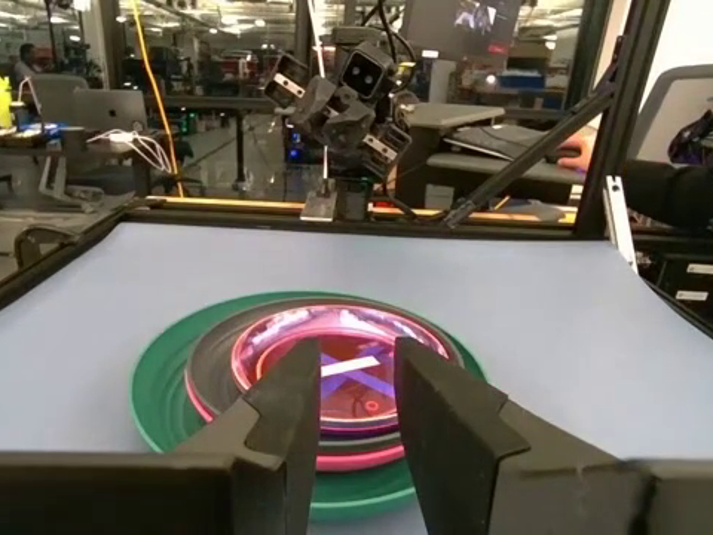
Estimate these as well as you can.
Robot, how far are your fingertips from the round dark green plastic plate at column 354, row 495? 0.172 m
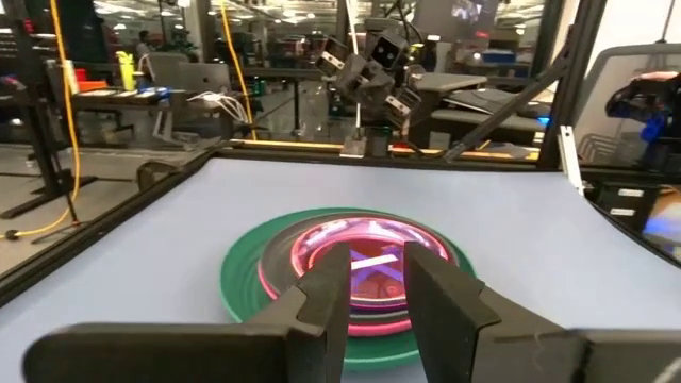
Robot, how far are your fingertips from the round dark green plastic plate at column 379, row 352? 0.166 m
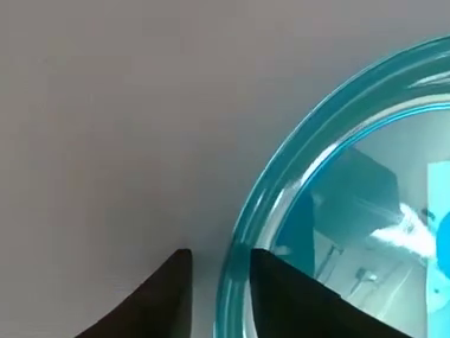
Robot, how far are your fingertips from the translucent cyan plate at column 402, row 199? 0.066 m
